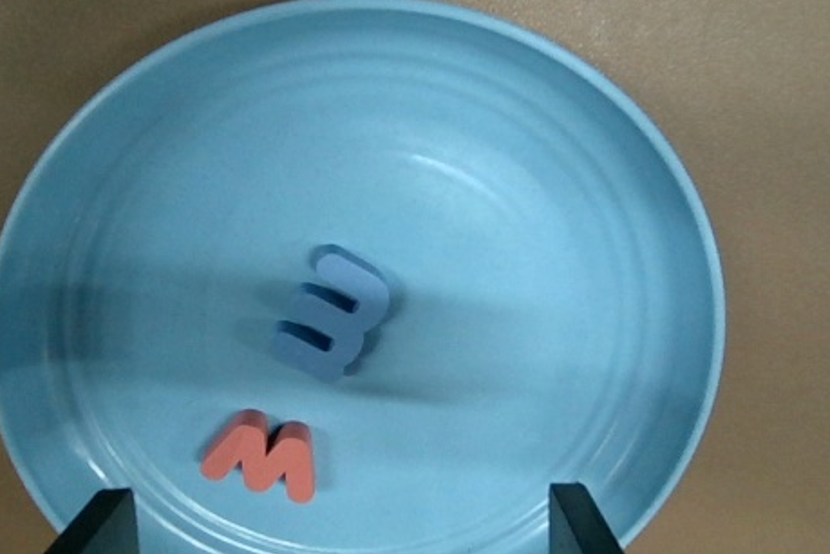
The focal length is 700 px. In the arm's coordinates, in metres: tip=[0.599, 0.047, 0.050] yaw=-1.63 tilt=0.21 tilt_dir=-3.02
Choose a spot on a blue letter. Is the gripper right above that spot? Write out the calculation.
Blue letter: pixel (335, 315)
Where the gripper would land: (346, 384)
Offset right in the picture ≈ -0.002 m
Offset up in the picture ≈ 0.026 m
Picture right, in the arm's axes = (cos(yaw), sin(yaw)) = (cos(-1.63), sin(-1.63)) = (-0.059, -0.998)
Picture up, in the arm's axes = (-sin(yaw), cos(yaw)) = (0.998, -0.059)
Move = offset right · picture right + offset up · picture up = -0.002 · (-0.059, -0.998) + 0.026 · (0.998, -0.059) = (0.026, 0.000) m
Target = tip + move = (0.599, 0.047) + (0.026, 0.000) = (0.625, 0.047) m
Distance to move = √(0.026² + 0.000²) = 0.026 m
Lined up (within 0.02 m)? 0.026 ≥ 0.02, so no
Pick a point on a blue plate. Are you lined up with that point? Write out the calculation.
Blue plate: pixel (641, 257)
Where the gripper would land: (346, 384)
Offset right in the picture ≈ 0.085 m
Offset up in the picture ≈ 0.039 m
Picture right, in the arm's axes = (cos(yaw), sin(yaw)) = (cos(-1.63), sin(-1.63)) = (-0.059, -0.998)
Picture up, in the arm's axes = (-sin(yaw), cos(yaw)) = (0.998, -0.059)
Move = offset right · picture right + offset up · picture up = 0.085 · (-0.059, -0.998) + 0.039 · (0.998, -0.059) = (0.034, -0.087) m
Target = tip + move = (0.599, 0.047) + (0.034, -0.087) = (0.633, -0.040) m
Distance to move = √(0.034² + (-0.087)²) = 0.093 m
Lined up (within 0.02 m)? 0.093 ≥ 0.02, so no
